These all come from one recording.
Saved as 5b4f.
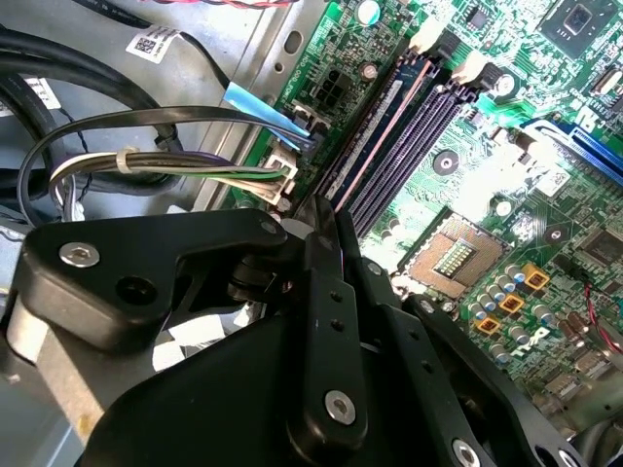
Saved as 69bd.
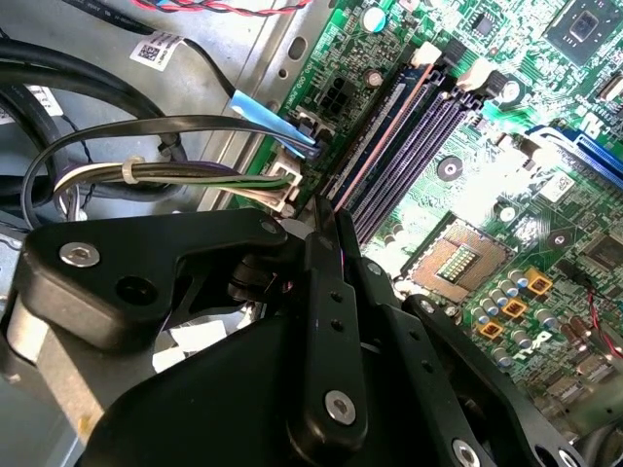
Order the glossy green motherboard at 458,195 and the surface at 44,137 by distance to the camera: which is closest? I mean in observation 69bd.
The surface at 44,137
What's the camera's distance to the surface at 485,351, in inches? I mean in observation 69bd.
About 9.3 in
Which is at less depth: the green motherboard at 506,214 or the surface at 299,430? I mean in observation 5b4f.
The surface at 299,430
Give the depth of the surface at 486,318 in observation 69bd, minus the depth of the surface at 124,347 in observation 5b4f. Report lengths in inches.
5.8 in
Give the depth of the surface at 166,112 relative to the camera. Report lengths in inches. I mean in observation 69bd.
About 6.9 in
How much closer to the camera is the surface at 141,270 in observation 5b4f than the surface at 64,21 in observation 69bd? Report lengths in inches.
3.3 in
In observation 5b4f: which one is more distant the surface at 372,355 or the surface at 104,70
The surface at 104,70
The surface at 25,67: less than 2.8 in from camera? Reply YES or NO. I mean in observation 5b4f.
NO
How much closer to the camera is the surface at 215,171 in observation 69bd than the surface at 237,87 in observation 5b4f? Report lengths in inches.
0.8 in
